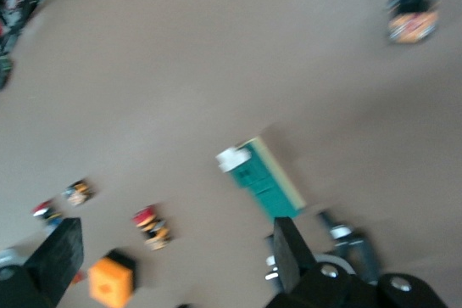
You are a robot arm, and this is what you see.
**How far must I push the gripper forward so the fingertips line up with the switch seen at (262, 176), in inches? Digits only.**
10.4

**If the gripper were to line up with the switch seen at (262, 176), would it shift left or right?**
right

